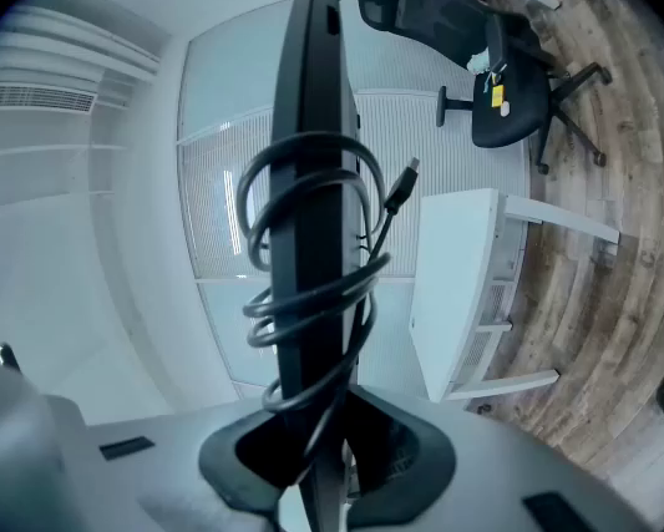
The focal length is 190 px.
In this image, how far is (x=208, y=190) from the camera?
1.082 m

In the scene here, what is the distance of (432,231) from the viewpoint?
73.6cm

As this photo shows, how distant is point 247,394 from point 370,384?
4.133 ft

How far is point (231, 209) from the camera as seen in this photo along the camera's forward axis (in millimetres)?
1093

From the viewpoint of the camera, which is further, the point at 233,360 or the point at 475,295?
the point at 233,360

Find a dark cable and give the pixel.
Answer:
(310,297)

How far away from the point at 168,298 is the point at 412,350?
2065 mm

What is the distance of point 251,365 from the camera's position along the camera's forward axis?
4.658 feet

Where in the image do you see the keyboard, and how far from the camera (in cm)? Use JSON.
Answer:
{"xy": [315, 155], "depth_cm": 6.4}

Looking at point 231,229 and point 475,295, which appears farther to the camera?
point 231,229

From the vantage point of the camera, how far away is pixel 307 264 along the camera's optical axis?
6.7 centimetres

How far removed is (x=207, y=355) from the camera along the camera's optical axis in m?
1.472

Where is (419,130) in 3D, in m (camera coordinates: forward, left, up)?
(0.817, -0.435, 0.705)

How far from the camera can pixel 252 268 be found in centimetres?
117.9

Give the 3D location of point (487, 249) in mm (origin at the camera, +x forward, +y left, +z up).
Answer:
(386, -382, 50)

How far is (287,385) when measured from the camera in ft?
0.221

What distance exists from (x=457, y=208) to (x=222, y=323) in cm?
164.8

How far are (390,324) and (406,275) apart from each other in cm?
33.6

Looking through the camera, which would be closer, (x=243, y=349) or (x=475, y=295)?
(x=475, y=295)
